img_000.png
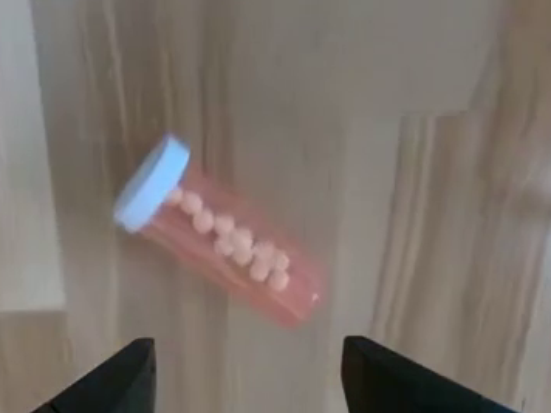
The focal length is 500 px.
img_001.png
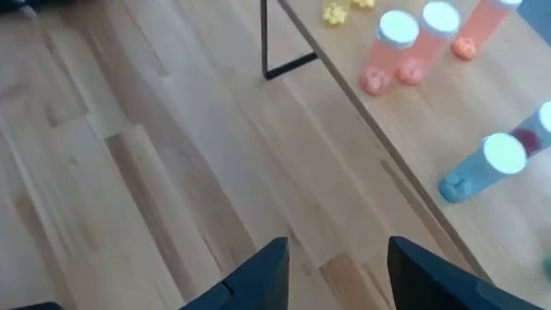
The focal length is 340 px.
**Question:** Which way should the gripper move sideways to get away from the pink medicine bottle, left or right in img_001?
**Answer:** left

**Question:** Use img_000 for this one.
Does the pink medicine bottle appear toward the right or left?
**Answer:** left

